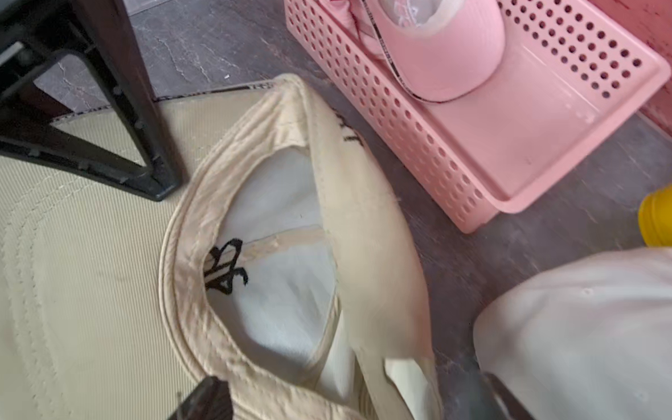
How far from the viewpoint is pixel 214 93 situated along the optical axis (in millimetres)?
154

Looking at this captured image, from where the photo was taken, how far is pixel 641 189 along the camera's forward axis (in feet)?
1.315

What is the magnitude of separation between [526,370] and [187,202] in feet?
0.825

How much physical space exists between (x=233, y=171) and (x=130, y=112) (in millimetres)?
48

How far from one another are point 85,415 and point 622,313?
11.87 inches

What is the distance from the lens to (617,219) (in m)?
0.385

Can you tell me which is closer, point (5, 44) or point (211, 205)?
point (5, 44)

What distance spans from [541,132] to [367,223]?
34.2 cm

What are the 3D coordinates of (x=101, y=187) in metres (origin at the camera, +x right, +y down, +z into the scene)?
(-0.099, -0.010, 0.165)

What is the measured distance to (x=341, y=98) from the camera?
42.4cm

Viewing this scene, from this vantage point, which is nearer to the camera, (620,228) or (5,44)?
(5,44)

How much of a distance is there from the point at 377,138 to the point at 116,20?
11.82 inches

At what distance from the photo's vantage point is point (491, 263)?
360mm

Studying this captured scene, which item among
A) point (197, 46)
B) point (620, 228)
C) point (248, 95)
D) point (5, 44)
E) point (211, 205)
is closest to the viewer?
point (5, 44)

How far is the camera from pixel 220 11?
1.520 feet

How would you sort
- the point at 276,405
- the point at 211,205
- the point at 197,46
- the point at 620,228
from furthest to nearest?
the point at 197,46 > the point at 620,228 > the point at 276,405 > the point at 211,205

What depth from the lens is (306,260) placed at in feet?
0.732

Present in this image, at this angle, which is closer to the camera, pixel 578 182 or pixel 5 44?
pixel 5 44

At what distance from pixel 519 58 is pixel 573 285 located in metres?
0.292

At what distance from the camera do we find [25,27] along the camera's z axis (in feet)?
0.341

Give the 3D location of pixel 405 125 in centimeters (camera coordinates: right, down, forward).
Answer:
(6.5, -7.5, 35.1)

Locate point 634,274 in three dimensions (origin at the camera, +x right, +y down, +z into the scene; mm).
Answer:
(204, 40, 261)

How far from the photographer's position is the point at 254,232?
0.210 meters
